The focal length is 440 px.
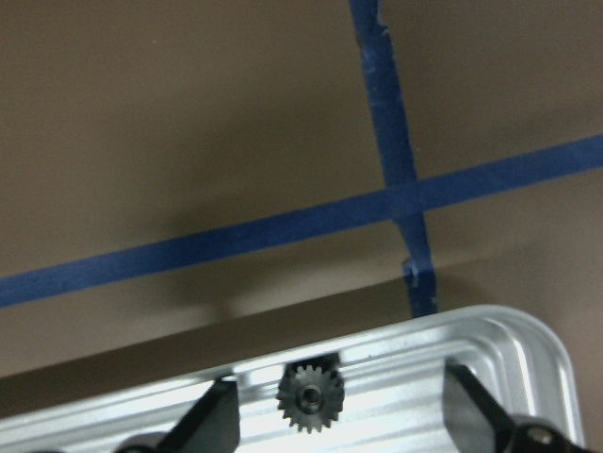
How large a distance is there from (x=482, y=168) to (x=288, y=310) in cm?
7.8

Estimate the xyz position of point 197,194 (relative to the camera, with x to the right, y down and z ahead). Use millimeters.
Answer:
(-34, -10, 141)

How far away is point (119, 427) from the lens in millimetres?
154

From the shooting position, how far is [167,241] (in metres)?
0.14

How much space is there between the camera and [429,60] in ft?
0.44

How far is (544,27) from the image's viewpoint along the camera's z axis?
13.1 cm

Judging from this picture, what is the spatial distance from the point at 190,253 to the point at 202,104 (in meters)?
0.05

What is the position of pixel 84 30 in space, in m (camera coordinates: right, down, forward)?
(-0.067, -0.060, 0.134)

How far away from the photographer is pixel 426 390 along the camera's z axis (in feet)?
0.49

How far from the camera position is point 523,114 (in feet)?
0.44

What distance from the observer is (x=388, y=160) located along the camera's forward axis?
0.454ft

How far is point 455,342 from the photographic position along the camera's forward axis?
0.476 feet

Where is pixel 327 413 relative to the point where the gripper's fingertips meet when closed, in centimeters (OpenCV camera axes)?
(-0.4, 0.1, -2.2)

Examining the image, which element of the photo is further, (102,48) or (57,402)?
(57,402)

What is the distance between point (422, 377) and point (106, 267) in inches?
4.42

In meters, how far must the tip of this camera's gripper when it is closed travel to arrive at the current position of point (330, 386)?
0.02

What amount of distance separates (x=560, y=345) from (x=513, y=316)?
20 millimetres

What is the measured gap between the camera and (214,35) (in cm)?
13.3

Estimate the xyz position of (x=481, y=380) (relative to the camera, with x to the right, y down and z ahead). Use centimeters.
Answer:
(6.0, 5.2, 14.8)

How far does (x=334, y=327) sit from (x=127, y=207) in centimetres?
7.9

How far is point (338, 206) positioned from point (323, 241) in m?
0.01

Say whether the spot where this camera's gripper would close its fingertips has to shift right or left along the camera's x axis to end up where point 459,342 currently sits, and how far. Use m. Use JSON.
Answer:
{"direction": "right", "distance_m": 0.040}

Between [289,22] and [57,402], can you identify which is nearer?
[289,22]
